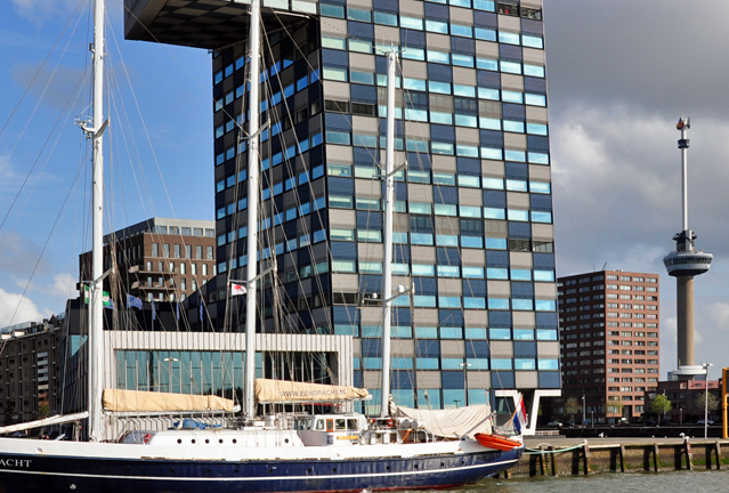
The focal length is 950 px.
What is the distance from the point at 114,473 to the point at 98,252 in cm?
1034

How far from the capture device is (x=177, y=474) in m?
44.1

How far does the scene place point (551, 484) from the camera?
58.1m

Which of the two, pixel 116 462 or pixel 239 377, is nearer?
pixel 116 462

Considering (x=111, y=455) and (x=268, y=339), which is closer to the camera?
(x=111, y=455)

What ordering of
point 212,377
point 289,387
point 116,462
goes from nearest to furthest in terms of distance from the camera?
point 116,462
point 289,387
point 212,377

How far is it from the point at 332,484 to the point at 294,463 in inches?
96.4

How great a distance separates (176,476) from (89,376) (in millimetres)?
6458

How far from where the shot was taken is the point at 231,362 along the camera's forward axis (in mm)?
75881

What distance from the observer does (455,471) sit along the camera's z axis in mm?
53126

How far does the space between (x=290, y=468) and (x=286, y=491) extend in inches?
44.5

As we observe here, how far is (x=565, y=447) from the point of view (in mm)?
64429

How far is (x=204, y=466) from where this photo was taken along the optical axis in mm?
44802

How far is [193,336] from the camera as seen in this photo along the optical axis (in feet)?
243

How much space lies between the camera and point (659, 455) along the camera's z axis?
71.5m

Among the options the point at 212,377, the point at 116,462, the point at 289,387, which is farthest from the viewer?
the point at 212,377

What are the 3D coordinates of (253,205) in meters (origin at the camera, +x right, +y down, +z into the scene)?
(-6.01, -2.18, 51.33)

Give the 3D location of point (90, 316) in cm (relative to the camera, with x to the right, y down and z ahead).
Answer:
(-1328, 342, 4539)

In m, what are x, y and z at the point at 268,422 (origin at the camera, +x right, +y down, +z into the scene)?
(-5.18, 9.49, 51.22)

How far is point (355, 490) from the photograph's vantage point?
48803 millimetres

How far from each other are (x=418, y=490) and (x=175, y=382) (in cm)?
2860

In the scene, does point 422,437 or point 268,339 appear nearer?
point 422,437

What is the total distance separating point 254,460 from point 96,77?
20714mm
